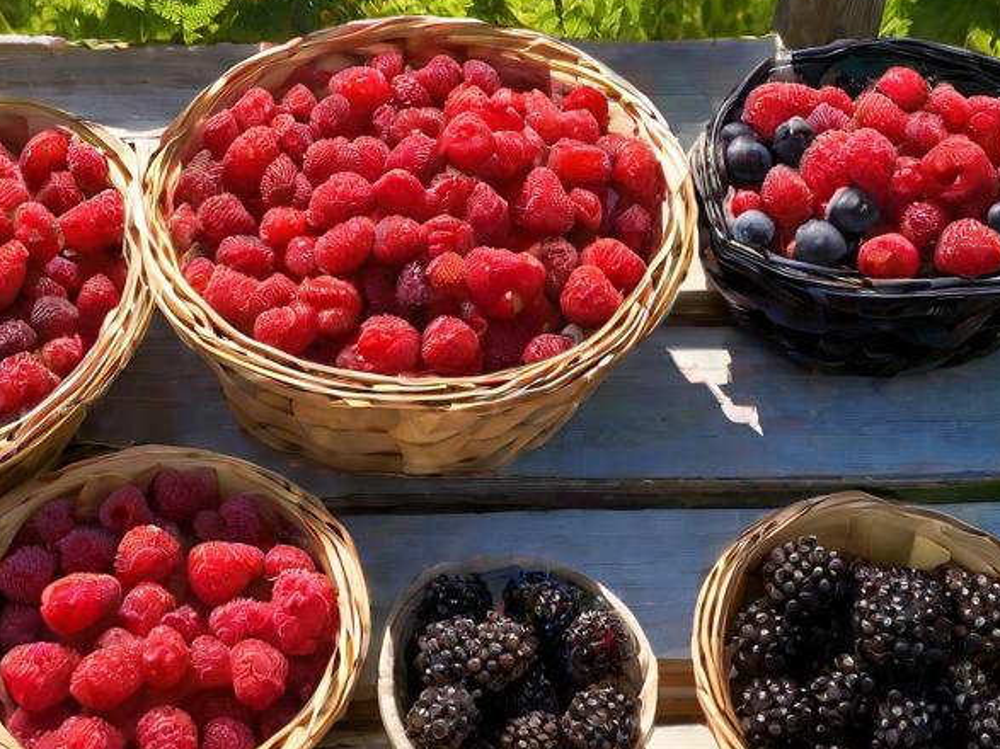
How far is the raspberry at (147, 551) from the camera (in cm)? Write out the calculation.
Edges: (114, 556), (182, 556)
Actual size ≈ 2.1 cm
Size in pixels = 182 - 114 = 68 px
Focal length ≈ 1610 px
Depth = focal length · actual size / size in pixels = 1610 · 2.1 / 68 = 49.7 cm
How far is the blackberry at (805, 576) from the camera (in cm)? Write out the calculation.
Edges: (762, 582), (850, 582)
Actual size ≈ 2.8 cm
Size in pixels = 850 - 762 = 88 px
Depth = focal length · actual size / size in pixels = 1610 · 2.8 / 88 = 51.2 cm
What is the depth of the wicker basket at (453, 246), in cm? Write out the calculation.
Edges: (144, 246), (697, 246)
Actual size ≈ 19.0 cm
Size in pixels = 697 - 144 = 553 px
Depth = focal length · actual size / size in pixels = 1610 · 19.0 / 553 = 55.3 cm
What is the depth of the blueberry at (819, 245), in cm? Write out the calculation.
Edges: (791, 244), (847, 244)
Actual size ≈ 2.0 cm
Size in pixels = 847 - 791 = 56 px
Depth = focal length · actual size / size in pixels = 1610 · 2.0 / 56 = 57.5 cm
